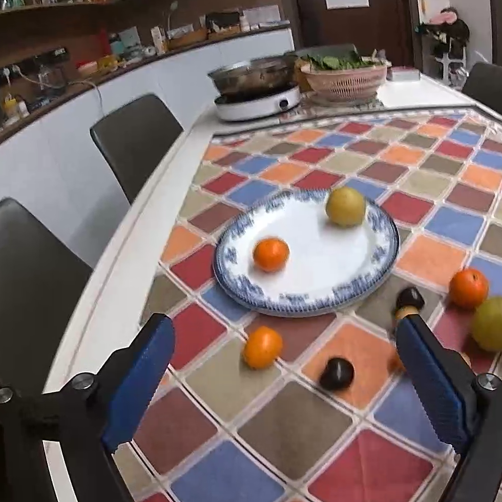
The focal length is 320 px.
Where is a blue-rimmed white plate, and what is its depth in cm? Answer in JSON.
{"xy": [315, 290], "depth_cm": 31.6}
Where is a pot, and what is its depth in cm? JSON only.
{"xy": [258, 89], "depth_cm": 77.6}
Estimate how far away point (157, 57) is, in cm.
165.1
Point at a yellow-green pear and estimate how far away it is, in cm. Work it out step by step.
Location: (344, 205)
Edge pixels: (325, 207), (367, 207)
Size in the image = 367 - 325 = 42 px
True size ≈ 5.0 cm
Depth = focal length × true size / size in the image = 320 × 5.0 / 42 = 38.1 cm
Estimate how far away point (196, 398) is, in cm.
24.2
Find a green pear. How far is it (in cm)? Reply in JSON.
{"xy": [497, 323], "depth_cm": 20.3}
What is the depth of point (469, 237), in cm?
33.6
